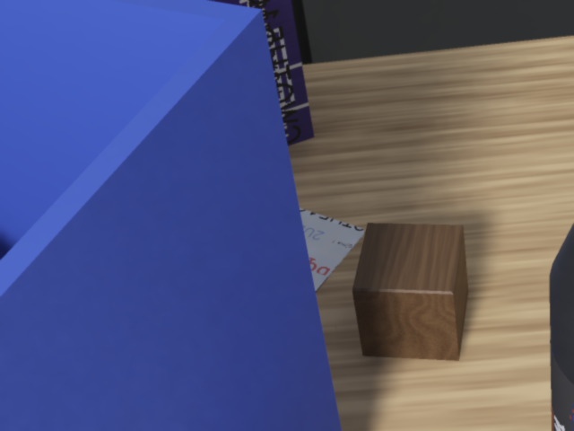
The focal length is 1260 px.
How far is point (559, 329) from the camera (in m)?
0.359
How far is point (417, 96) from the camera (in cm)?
67.4
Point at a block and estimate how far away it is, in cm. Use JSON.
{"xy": [412, 291], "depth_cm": 50.7}
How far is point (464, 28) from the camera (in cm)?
208.4
